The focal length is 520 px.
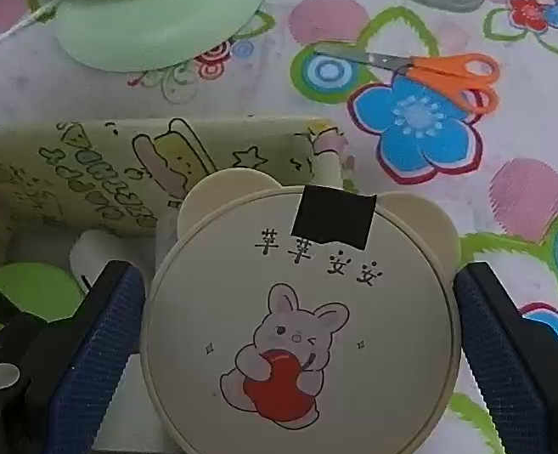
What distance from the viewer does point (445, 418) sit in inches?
9.18

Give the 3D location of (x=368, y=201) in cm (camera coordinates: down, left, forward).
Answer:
(-0.6, -2.1, 12.4)

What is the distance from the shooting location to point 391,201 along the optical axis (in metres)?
0.124

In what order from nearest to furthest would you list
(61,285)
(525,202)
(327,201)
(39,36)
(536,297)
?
(327,201) < (61,285) < (536,297) < (525,202) < (39,36)

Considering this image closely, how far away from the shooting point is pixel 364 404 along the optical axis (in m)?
0.111

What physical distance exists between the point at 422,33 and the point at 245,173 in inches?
10.53

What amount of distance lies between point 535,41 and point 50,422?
0.378 metres

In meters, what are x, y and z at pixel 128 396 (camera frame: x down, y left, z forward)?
(0.077, 0.066, 0.218)

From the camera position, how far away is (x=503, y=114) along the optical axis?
1.002 feet

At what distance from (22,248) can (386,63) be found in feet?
0.843

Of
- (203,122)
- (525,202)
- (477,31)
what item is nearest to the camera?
(203,122)

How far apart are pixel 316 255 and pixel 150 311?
0.138 feet

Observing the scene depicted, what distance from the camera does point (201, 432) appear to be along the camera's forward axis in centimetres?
11.5

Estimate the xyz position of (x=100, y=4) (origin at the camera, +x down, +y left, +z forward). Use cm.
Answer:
(-16.2, 13.7, 35.2)

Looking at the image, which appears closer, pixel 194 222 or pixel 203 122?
pixel 194 222

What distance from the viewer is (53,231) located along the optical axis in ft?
0.886

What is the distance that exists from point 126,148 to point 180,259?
0.328ft

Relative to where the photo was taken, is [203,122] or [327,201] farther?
[203,122]

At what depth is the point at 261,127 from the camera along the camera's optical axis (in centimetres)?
19.9

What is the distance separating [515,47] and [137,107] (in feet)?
0.882

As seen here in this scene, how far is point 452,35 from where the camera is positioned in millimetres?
340

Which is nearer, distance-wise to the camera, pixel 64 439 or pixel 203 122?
pixel 64 439

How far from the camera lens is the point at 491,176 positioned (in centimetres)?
28.7
